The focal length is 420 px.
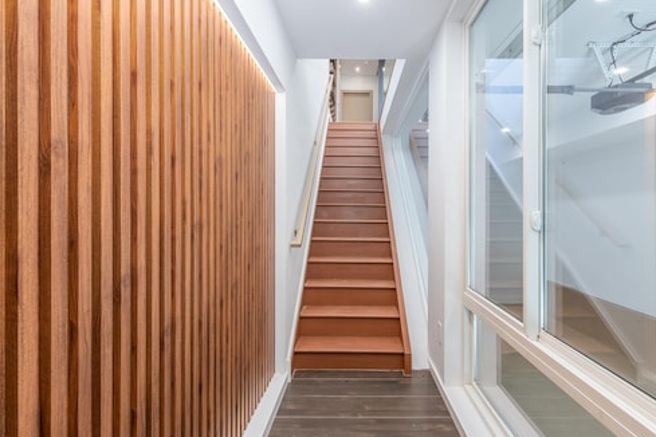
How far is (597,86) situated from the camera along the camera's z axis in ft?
4.27

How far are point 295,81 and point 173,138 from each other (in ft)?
7.50

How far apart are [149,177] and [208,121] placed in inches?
20.1

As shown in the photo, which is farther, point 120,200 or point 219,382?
point 219,382

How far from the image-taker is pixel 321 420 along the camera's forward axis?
8.08ft

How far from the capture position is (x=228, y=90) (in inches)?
74.2

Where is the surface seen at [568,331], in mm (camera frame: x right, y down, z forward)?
(888, 419, 1483)

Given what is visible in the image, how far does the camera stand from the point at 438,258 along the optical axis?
296 cm

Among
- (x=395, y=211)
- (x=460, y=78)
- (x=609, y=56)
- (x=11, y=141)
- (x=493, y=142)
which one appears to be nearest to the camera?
(x=11, y=141)

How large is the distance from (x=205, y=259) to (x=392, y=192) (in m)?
3.94

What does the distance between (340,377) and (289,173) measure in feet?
5.17

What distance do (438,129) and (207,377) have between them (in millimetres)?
2216

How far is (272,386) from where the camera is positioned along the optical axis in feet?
9.09

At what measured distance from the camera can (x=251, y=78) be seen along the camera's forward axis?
2.28 metres

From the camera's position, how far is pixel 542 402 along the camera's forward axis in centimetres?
177

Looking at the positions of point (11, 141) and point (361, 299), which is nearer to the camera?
point (11, 141)

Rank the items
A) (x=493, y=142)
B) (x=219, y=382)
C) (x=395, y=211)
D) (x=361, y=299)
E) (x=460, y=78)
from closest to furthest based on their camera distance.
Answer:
(x=219, y=382), (x=493, y=142), (x=460, y=78), (x=361, y=299), (x=395, y=211)

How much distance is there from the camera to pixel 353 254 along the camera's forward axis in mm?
4366

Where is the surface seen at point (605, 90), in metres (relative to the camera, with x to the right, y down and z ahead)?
(0.87, -0.40, 1.25)

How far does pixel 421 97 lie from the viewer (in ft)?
14.4

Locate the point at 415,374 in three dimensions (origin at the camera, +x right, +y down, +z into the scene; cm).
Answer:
(67, 118, 312)

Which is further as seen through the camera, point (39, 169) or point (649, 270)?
point (649, 270)

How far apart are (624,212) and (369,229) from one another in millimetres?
3541
